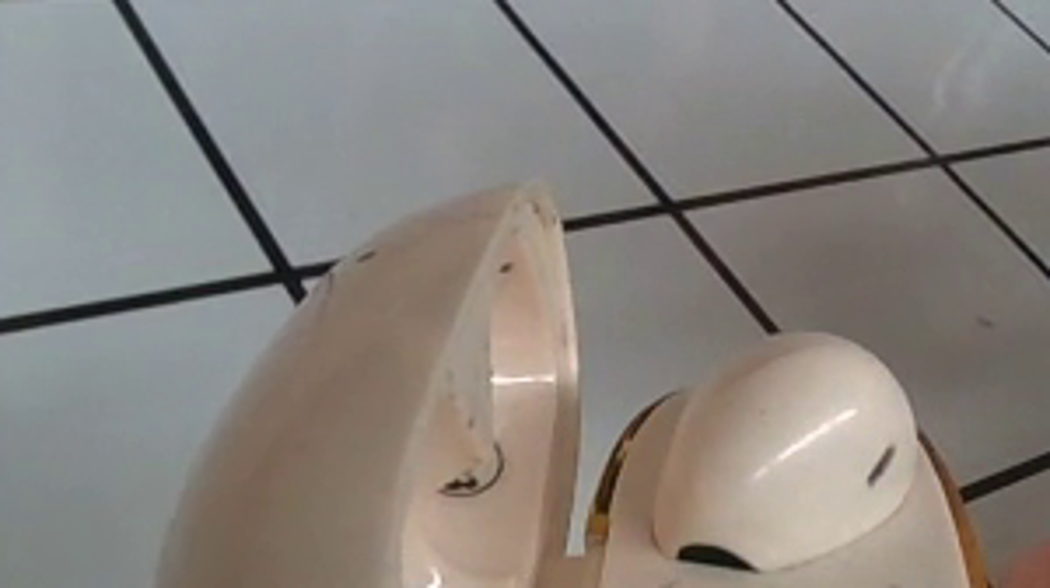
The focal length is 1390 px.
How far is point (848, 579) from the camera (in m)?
0.078
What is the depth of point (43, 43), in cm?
30.3
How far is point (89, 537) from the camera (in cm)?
22.4
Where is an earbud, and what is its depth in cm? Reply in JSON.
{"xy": [792, 456], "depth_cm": 7.9}
